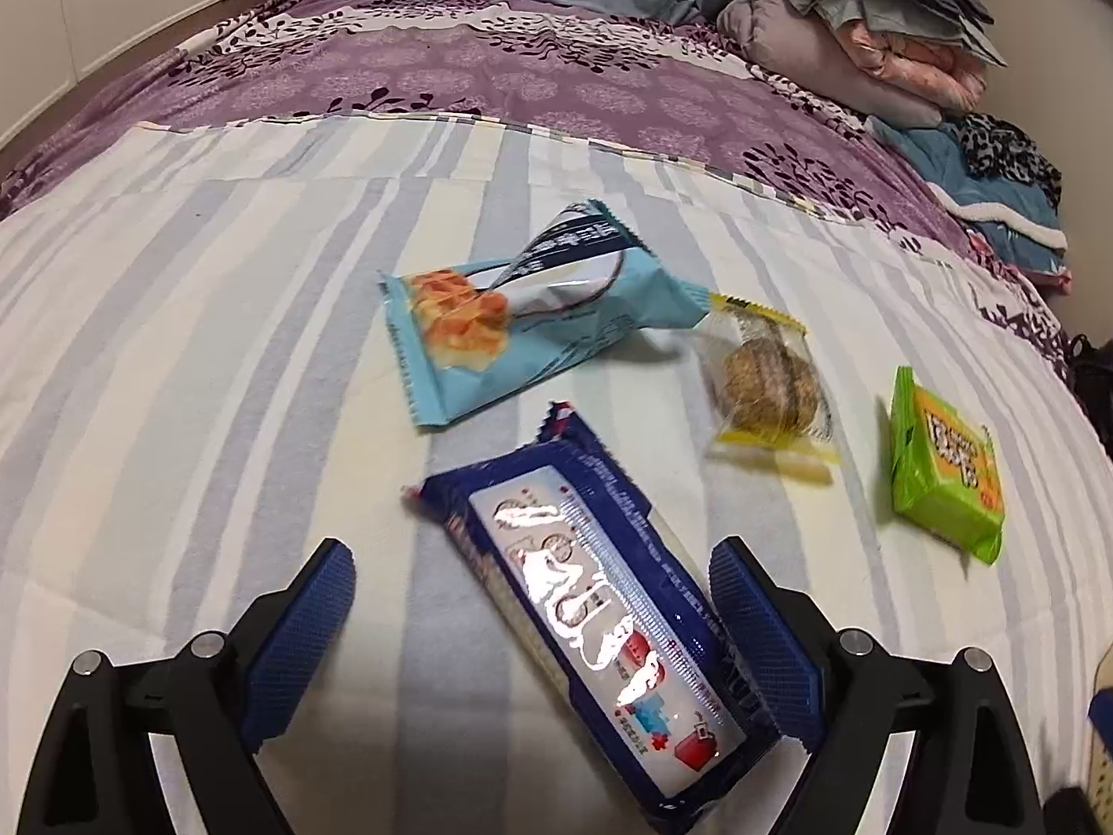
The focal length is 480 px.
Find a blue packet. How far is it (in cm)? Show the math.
Location: (486, 329)
Opposite edges: (398, 356), (655, 258)
Apparent size = √((655 - 398)² + (356 - 258)²) = 275 px
Actual size ≈ 9.2 cm
Distance from the camera = focal length · actual size / apparent size = 480 · 9.2 / 275 = 16.1 cm
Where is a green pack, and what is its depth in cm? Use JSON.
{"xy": [940, 456], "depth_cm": 13.6}
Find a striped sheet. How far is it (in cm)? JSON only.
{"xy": [155, 390], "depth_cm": 14.3}
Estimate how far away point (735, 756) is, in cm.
7.9
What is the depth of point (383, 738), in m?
0.093
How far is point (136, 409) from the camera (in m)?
0.136
